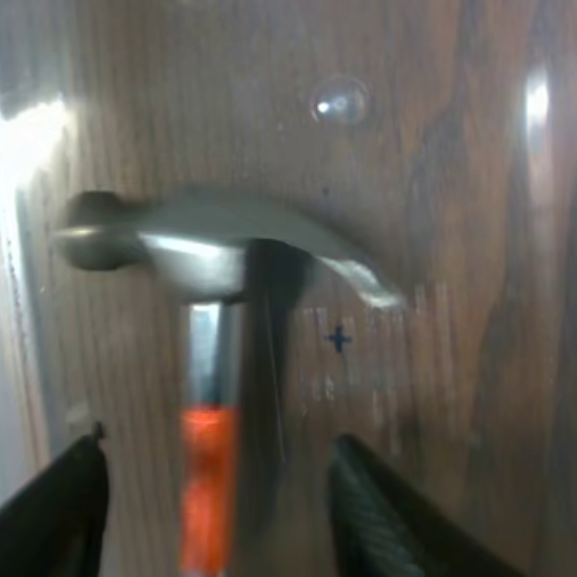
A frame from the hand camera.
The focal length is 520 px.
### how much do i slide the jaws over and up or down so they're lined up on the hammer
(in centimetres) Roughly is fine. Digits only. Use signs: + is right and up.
[+0, +4]

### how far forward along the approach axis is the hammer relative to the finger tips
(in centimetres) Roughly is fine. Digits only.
3

